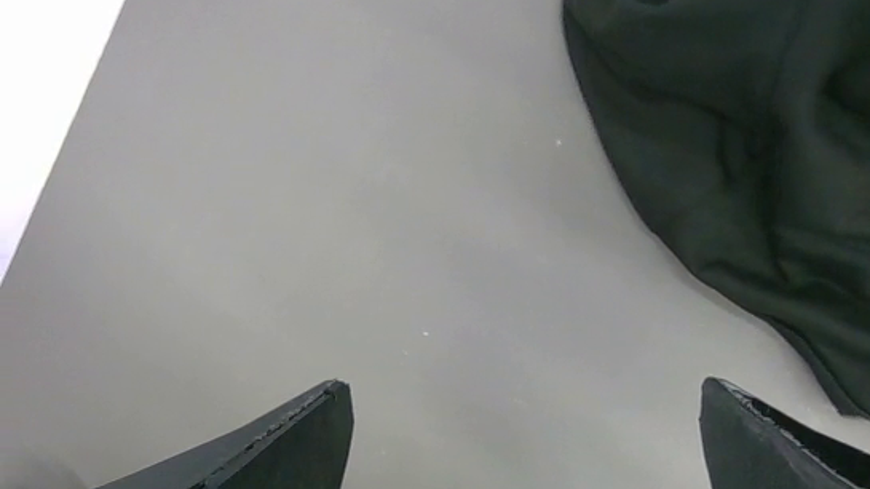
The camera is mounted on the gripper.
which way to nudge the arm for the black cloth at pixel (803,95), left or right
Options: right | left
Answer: right
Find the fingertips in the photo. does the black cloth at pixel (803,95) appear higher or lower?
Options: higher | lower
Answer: higher
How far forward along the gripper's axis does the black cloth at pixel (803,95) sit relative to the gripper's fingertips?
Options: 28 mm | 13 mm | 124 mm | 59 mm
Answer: 124 mm
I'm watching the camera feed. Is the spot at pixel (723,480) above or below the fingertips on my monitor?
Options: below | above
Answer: below
